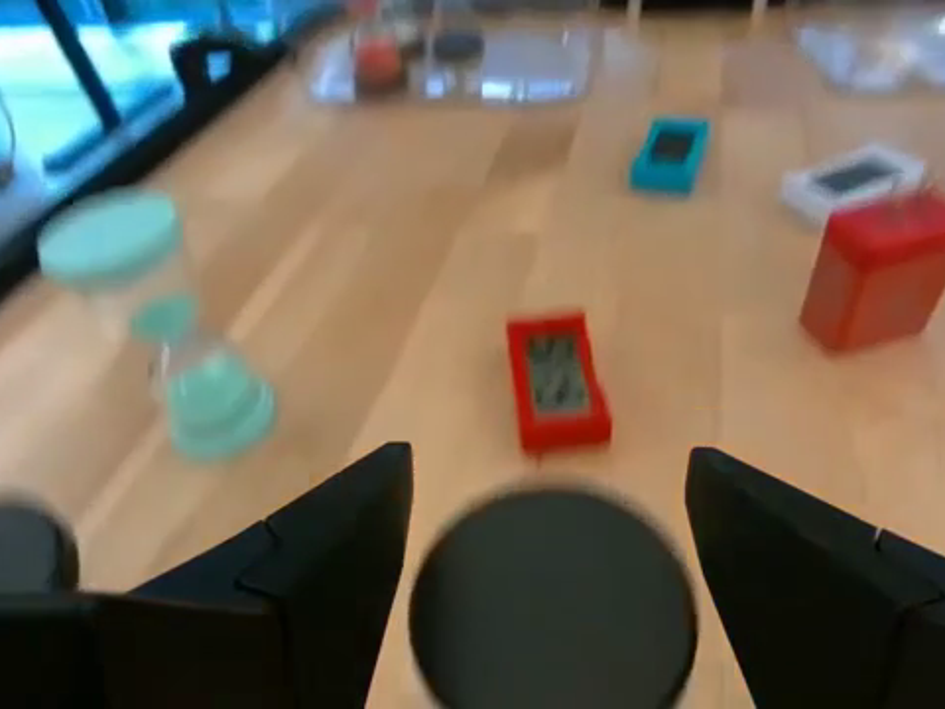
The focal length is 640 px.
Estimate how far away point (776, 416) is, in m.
0.245
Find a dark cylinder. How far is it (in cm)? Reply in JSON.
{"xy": [554, 611], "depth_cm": 9.3}
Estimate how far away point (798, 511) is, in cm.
8.0
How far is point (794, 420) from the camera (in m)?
0.243
